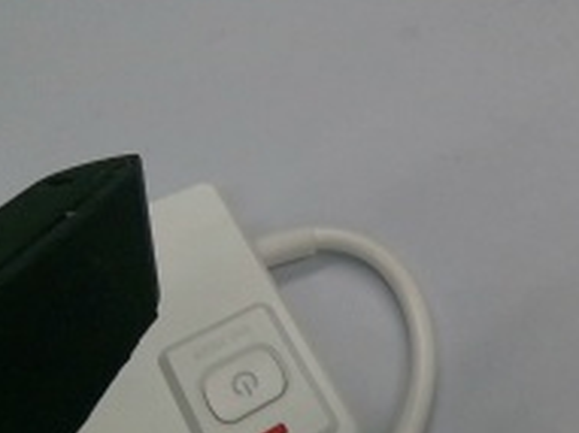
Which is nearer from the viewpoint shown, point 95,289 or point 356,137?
point 95,289

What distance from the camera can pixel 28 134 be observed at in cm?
23.7

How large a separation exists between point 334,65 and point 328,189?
0.058 metres

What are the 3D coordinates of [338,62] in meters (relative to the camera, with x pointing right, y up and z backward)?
(0.019, 0.060, -0.255)

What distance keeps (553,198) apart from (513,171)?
0.017 meters

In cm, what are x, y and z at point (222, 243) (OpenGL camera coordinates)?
(-1.7, -0.7, -18.6)

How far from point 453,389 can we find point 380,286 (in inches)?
1.49

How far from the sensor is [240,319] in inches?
6.79

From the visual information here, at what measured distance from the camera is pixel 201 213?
0.192 meters

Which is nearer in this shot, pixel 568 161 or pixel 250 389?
pixel 250 389

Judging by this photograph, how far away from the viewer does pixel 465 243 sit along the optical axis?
0.691ft

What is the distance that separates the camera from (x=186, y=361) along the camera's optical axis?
16.7 cm

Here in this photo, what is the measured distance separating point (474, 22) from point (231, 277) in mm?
162

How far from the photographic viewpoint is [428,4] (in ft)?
0.900

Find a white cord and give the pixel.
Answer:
(419, 346)

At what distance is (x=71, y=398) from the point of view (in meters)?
0.079

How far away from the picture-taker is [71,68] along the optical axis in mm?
253

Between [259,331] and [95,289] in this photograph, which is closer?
[95,289]
